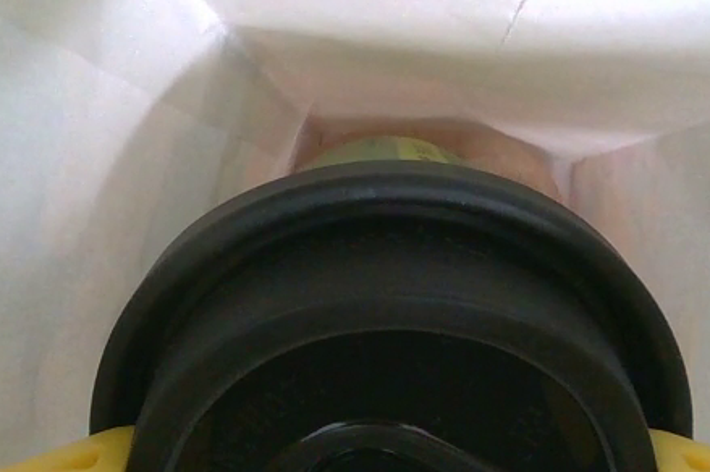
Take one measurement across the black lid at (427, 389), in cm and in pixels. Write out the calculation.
Physical size ≈ 8.4 cm
Opposite edges: (96, 389), (688, 389)
Apparent size = 688 - 96 = 592 px
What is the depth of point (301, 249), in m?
0.081
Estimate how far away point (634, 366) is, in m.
0.091
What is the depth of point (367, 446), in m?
0.076
